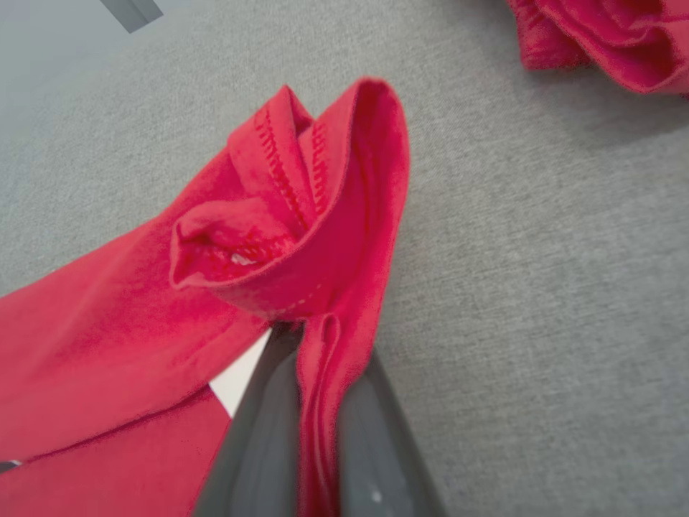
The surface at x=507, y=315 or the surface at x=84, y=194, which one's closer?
the surface at x=507, y=315
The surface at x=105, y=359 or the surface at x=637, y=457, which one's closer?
the surface at x=637, y=457
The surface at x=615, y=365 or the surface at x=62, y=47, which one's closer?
the surface at x=615, y=365
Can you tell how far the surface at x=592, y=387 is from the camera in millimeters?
108 millimetres
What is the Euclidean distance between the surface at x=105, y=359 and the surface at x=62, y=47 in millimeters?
715 millimetres
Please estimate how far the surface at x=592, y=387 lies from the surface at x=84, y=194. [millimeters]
260 millimetres
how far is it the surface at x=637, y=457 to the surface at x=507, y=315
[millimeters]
48 millimetres
